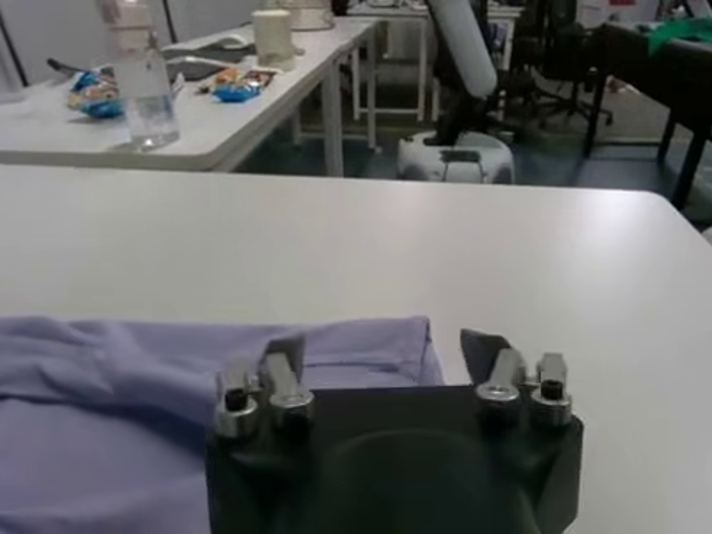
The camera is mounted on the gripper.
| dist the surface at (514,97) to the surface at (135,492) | 3.895 meters |
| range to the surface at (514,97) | 3.626 meters |
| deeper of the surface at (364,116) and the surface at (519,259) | the surface at (364,116) |
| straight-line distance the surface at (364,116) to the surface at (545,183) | 1.698 meters |
